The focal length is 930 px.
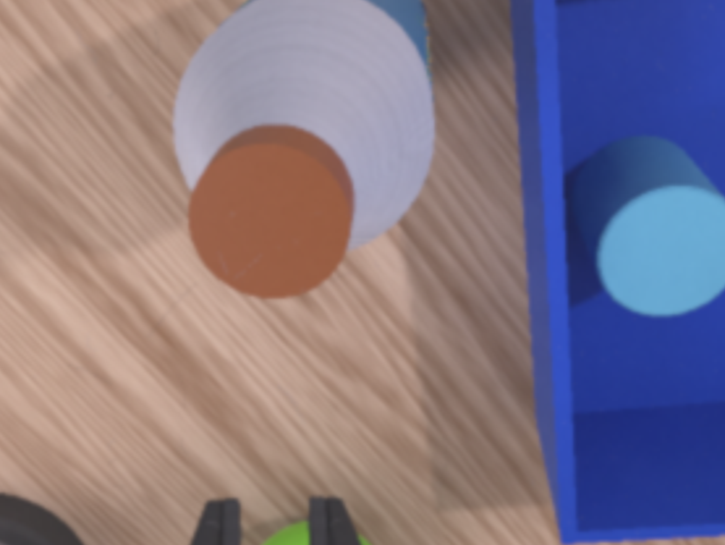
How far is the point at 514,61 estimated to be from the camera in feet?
1.113

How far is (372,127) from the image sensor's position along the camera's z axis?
196 mm

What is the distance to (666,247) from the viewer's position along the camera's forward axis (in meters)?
0.304

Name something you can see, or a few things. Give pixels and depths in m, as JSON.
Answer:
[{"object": "cylinder", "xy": [655, 226], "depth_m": 0.301}, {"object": "bottle", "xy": [323, 87], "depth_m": 0.191}]

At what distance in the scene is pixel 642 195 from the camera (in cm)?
29.8

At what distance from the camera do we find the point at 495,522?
42.5 centimetres

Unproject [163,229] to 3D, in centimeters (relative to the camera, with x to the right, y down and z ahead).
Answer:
(-8.1, -1.7, 37.4)

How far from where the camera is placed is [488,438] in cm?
40.7

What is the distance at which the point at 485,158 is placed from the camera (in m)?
0.357

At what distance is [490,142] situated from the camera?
354 millimetres

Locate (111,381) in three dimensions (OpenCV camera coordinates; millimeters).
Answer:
(-112, 48, 405)
